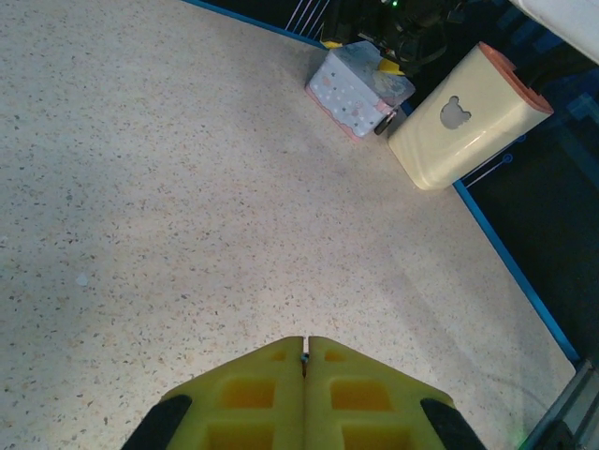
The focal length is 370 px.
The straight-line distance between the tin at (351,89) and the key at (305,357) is 52 centimetres.
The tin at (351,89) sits 54 centimetres from the camera.
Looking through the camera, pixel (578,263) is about 62 centimetres away.
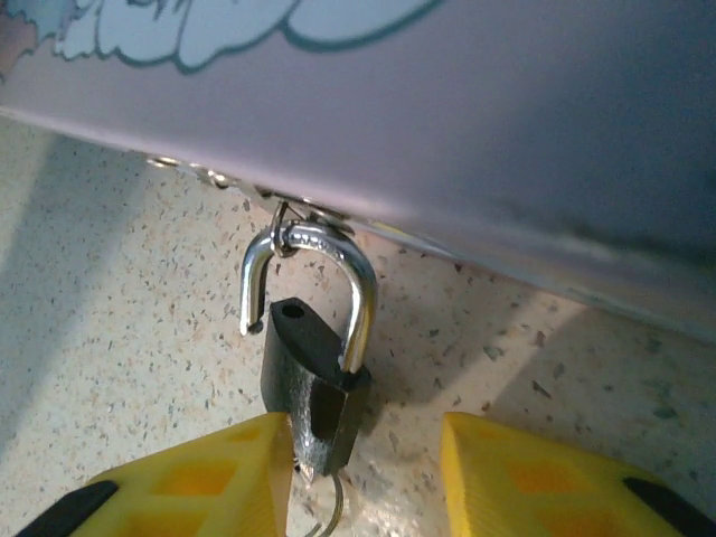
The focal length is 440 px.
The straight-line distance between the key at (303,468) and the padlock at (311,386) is 3 centimetres.
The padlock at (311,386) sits 9 centimetres from the camera.
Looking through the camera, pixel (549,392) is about 9 centimetres away.
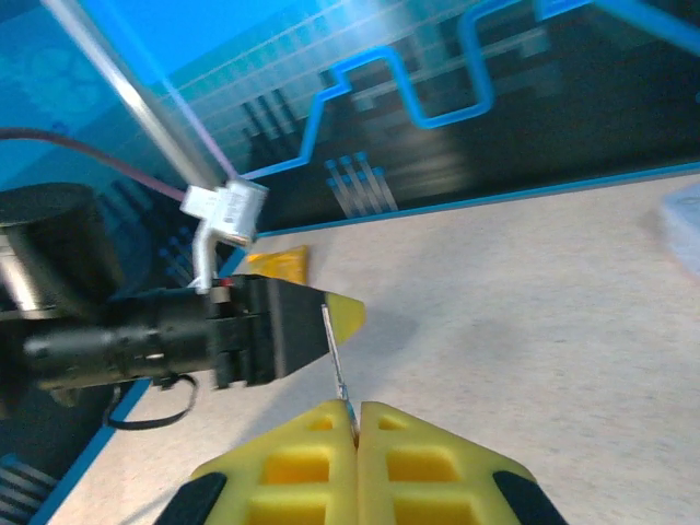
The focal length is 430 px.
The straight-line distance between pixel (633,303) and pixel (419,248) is 33 centimetres.
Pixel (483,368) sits 51 centimetres from the camera.
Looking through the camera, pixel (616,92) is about 58 centimetres away.
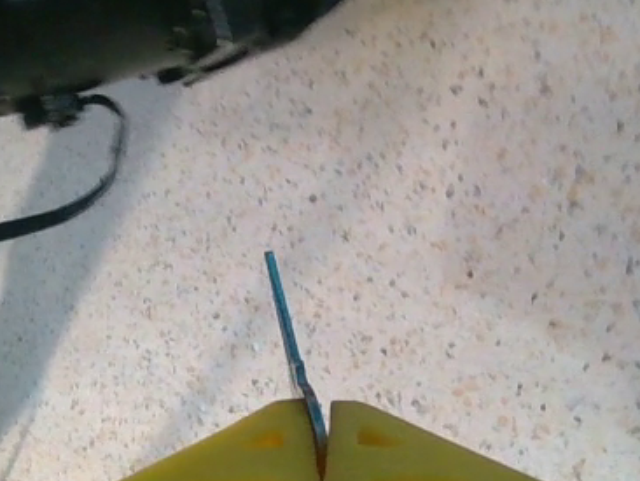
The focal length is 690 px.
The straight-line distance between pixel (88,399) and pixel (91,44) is 24 centimetres.
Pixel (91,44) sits 17 centimetres from the camera.
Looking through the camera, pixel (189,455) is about 8 centimetres away.
